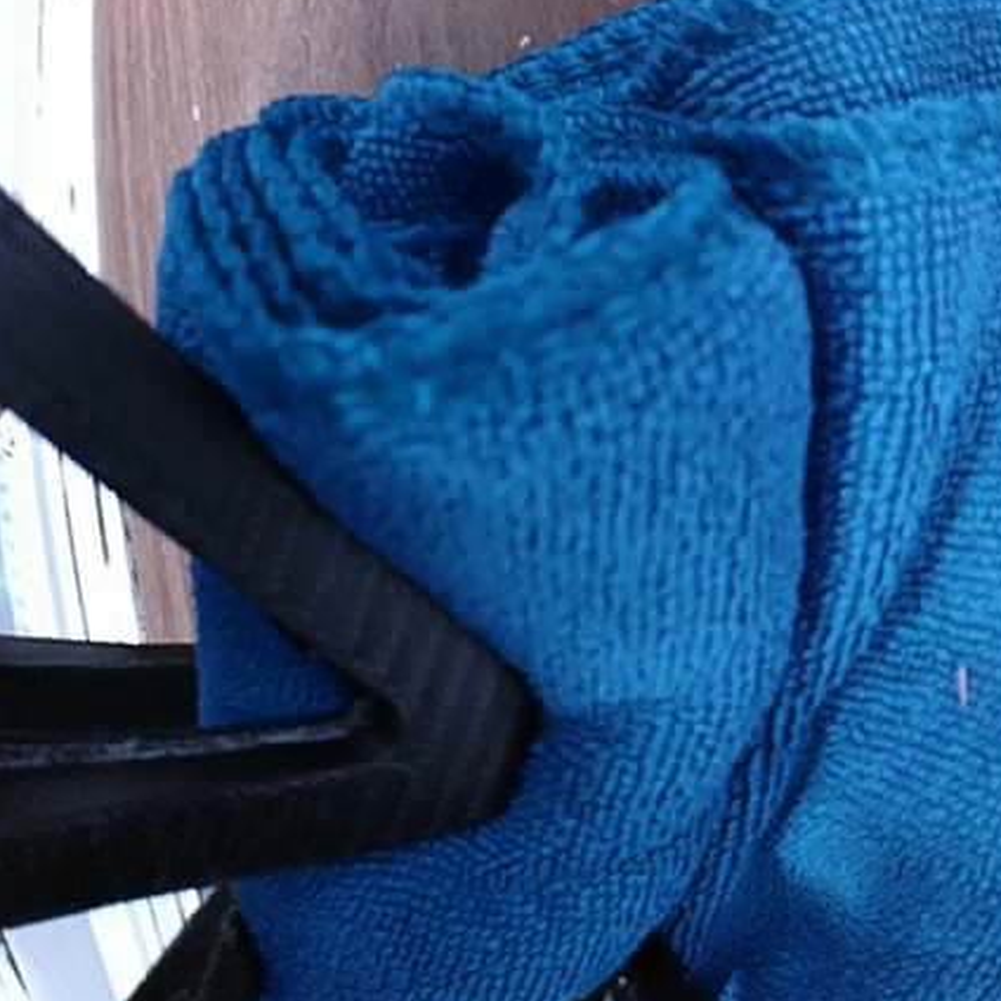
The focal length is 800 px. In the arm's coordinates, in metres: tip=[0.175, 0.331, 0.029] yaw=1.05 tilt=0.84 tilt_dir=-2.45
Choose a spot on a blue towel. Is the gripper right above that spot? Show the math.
Blue towel: at (704, 336)
Going straight down, the gripper lands at: (476, 866)
Gap right in the picture ≈ 0.037 m
Gap up in the picture ≈ 0.068 m
Picture right, in the arm's axes = (cos(yaw), sin(yaw)) = (cos(1.05), sin(1.05)) = (0.498, 0.867)
Picture up, in the arm's axes = (-sin(yaw), cos(yaw)) = (-0.867, 0.498)
Move = gap right · picture right + gap up · picture up = 0.037 · (0.498, 0.867) + 0.068 · (-0.867, 0.498) = (-0.041, 0.066) m
Target = tip + move = (0.175, 0.331) + (-0.041, 0.066) = (0.134, 0.397) m
Length of the move = √((-0.041)² + 0.066²) = 0.078 m
Lined up (within 0.02 m)? 0.078 ≥ 0.02, so no
